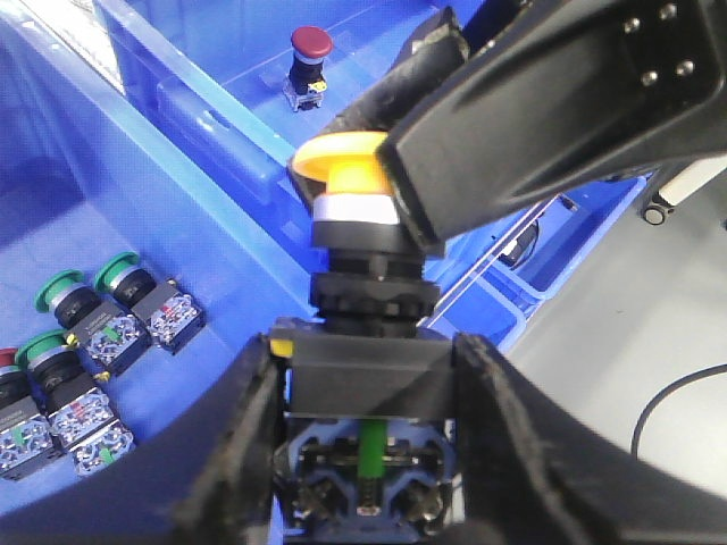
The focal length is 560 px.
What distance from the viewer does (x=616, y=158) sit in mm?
92

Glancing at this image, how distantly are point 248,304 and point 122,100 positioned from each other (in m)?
0.141

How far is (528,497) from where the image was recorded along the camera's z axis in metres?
0.077

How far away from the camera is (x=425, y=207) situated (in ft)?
0.342

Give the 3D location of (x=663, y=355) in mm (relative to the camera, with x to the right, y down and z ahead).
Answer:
(735, 267, 1380)

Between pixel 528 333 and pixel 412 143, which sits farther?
pixel 528 333

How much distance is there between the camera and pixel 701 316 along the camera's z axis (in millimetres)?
1455

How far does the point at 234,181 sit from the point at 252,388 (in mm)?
281

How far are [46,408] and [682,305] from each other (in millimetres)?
1515

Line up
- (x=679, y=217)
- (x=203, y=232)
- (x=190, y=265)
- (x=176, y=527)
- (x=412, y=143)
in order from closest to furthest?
(x=176, y=527) → (x=412, y=143) → (x=203, y=232) → (x=190, y=265) → (x=679, y=217)

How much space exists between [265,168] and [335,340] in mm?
245

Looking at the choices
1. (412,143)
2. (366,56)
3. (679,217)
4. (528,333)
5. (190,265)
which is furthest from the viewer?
(679,217)

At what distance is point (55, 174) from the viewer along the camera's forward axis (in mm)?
471

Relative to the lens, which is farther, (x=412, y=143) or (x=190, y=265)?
(x=190, y=265)

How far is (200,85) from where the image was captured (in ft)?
1.135

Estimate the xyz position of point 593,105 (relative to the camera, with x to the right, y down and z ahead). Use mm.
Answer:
(37, -23, 91)

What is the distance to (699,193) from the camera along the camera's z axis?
171.0 centimetres

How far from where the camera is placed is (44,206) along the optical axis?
0.459 metres

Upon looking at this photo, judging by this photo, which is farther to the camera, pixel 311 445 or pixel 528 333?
pixel 528 333

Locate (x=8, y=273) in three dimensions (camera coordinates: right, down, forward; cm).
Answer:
(-26.9, 2.0, 42.5)

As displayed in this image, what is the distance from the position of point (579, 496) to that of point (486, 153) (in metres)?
0.055

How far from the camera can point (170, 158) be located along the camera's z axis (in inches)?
12.29

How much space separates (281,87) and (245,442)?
54.1 cm
